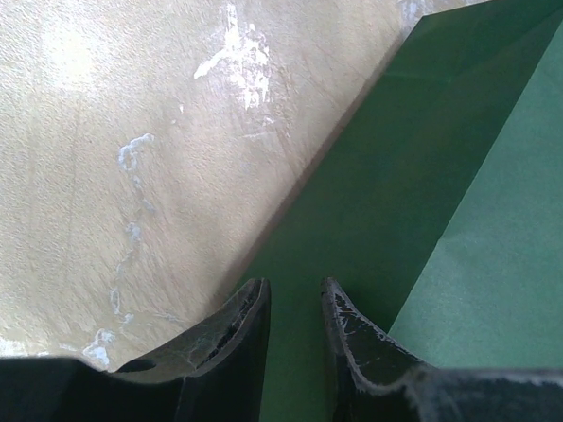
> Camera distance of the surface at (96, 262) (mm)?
177 mm.
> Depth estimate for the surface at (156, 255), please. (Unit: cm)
18.7 cm.
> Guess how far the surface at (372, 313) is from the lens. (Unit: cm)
13.8 cm.
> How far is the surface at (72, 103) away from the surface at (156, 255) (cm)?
7.0 cm.
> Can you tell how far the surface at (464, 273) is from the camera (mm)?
143 mm.
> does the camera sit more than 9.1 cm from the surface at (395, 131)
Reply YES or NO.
YES.
